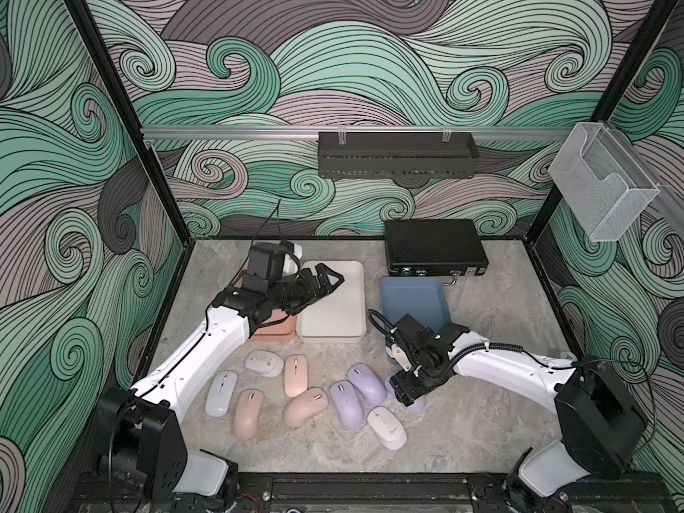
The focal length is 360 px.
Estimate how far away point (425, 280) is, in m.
1.099
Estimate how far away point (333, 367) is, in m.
0.938
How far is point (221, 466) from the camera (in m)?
0.636
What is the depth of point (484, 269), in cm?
110.0
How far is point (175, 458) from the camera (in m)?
0.438
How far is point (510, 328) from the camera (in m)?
1.015
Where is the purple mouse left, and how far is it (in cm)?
(350, 412), 84.5 cm
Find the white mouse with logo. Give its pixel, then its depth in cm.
(384, 425), 82.1 cm
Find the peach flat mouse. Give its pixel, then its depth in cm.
(296, 365), 91.8 cm
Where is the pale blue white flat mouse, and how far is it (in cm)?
(217, 402), 86.9 cm
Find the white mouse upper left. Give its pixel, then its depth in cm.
(269, 363), 91.1 cm
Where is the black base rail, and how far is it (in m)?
(364, 494), 0.764 m
